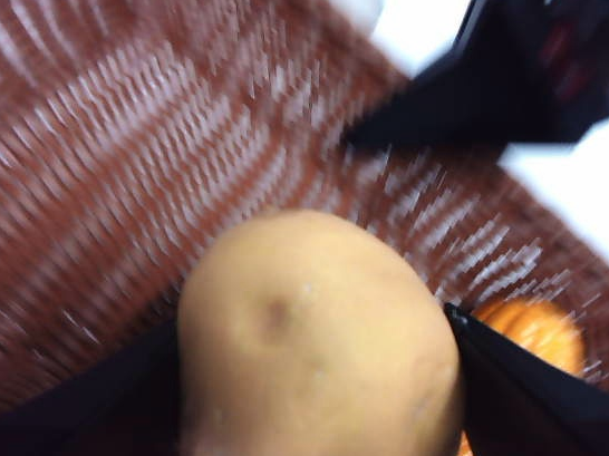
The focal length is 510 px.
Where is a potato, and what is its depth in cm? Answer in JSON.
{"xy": [319, 350], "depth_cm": 8.3}
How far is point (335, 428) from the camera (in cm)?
7.9
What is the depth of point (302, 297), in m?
0.087
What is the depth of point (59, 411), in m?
0.081
